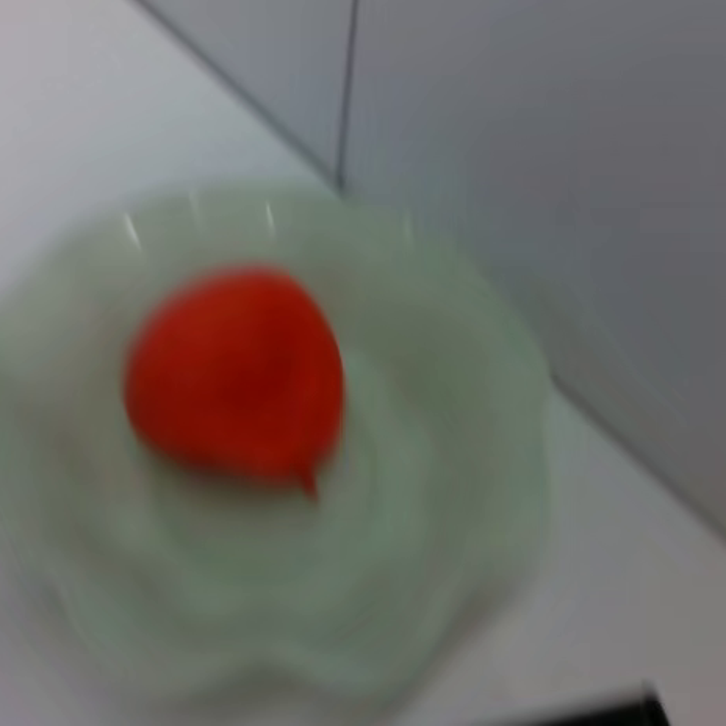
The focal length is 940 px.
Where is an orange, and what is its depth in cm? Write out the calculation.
Pixel: (237, 374)
Opposite edges: (130, 353), (345, 394)
Span in the image = sqrt((345 - 130)^2 + (394 - 353)^2) = 219 px
Real span: about 8.4 cm
Distance = focal length * real span / span in the image = 940 * 8.4 / 219 = 36.1 cm
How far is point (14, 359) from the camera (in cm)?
35.0
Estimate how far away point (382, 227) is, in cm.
41.8
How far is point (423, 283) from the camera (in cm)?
41.4
